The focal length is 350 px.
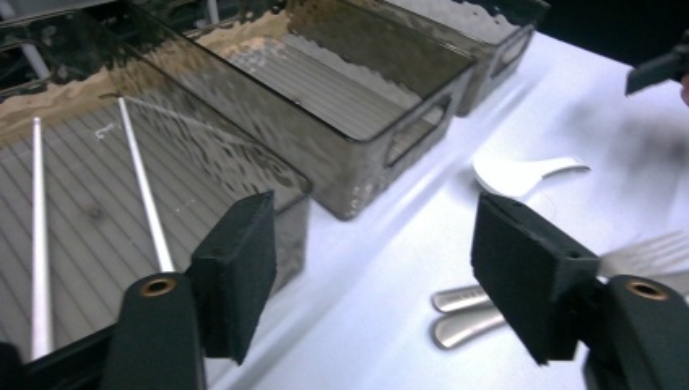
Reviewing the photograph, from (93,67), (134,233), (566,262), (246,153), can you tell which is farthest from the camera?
(93,67)

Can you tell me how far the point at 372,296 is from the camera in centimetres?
22.4

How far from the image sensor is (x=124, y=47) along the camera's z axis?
0.247 meters

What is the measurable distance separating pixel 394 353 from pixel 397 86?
245mm

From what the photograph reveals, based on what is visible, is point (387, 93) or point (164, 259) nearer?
point (164, 259)

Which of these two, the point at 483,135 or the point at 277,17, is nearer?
the point at 483,135

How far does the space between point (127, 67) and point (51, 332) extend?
7.29 inches

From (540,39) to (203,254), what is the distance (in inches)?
22.12

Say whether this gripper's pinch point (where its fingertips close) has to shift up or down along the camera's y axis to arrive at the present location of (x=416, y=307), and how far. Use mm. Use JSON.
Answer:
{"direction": "down", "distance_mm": 64}

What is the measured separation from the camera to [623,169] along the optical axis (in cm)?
32.8

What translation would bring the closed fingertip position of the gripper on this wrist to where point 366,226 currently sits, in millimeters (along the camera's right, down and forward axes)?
(6, 16, 145)

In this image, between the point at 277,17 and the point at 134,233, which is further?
the point at 277,17

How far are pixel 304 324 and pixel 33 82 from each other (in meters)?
0.279

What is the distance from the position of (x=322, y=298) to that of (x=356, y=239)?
5.0 cm

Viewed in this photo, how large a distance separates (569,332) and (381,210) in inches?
7.89

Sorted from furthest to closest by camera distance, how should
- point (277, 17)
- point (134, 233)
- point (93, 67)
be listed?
1. point (277, 17)
2. point (93, 67)
3. point (134, 233)

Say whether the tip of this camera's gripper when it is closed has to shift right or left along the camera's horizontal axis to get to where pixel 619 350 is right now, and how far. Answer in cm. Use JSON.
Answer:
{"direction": "right", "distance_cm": 3.5}

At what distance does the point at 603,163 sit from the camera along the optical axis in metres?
0.331

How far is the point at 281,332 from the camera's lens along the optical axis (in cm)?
20.4

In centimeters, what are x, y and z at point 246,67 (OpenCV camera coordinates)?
(-10.5, -13.6, 37.5)

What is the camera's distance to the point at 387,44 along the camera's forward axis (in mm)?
330

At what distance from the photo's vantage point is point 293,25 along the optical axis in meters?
0.416

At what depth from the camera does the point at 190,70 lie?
276mm

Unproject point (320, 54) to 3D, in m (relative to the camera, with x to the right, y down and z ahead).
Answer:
(-0.027, -0.159, 0.399)

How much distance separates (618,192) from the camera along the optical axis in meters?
0.309

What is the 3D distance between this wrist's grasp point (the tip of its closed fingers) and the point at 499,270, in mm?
41

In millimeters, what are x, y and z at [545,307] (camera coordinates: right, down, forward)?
(40, 23, 71)
